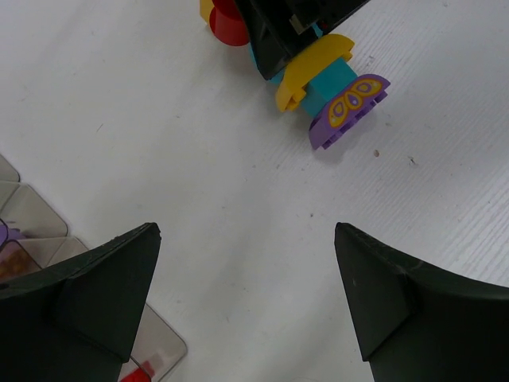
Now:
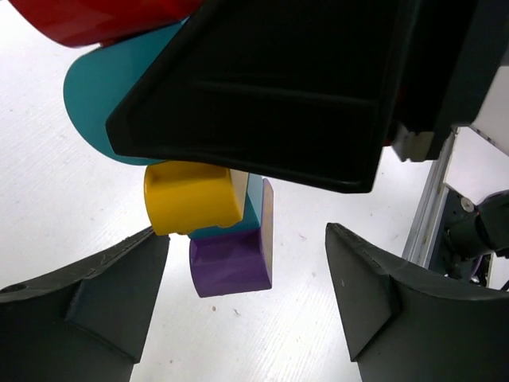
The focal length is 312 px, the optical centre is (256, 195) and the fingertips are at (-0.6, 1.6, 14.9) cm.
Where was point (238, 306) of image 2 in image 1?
[415, 153]
